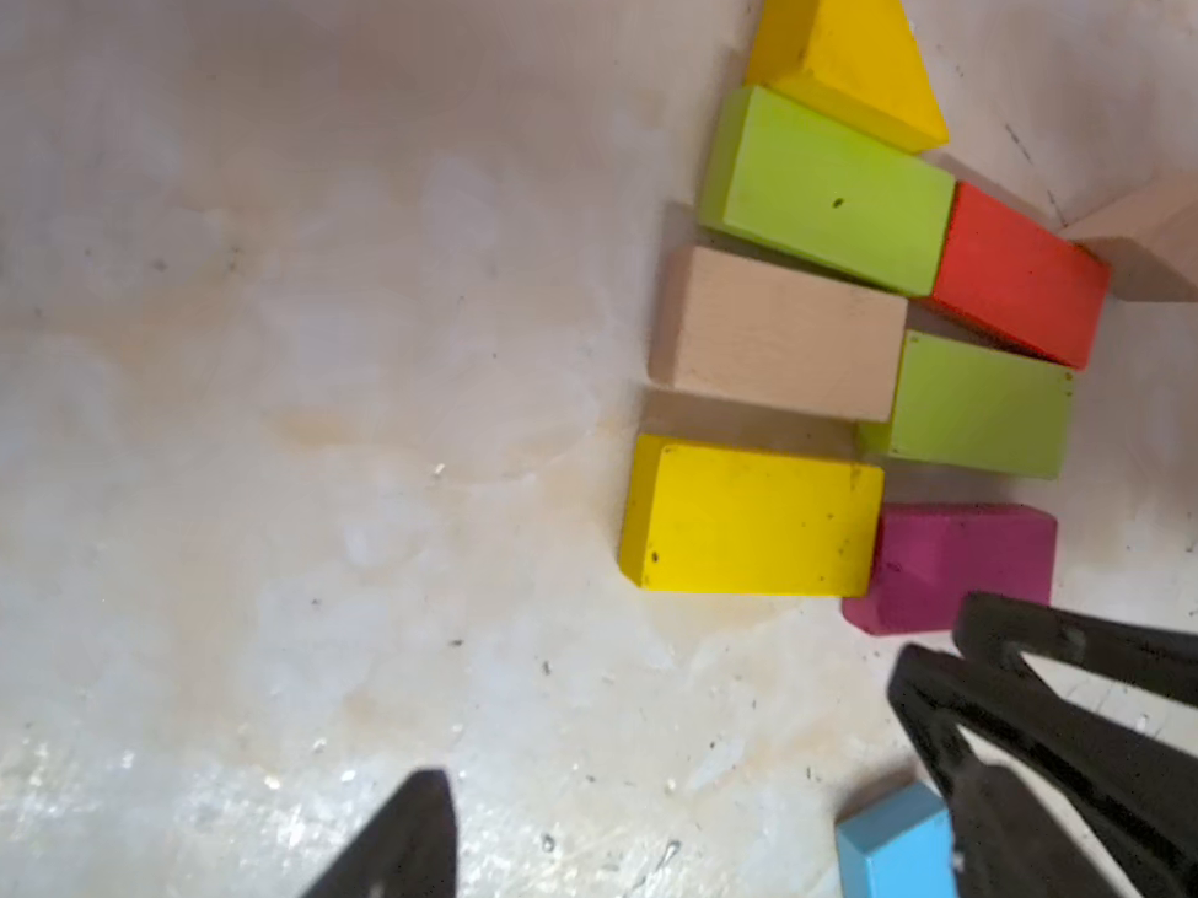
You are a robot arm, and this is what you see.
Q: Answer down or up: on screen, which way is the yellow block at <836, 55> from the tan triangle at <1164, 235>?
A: up
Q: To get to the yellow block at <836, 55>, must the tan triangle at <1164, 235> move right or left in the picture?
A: left
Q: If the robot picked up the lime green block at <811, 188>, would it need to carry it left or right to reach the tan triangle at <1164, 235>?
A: right
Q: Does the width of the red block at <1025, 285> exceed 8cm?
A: no
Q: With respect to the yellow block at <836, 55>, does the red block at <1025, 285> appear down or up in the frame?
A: down
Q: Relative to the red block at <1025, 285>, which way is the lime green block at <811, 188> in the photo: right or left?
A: left
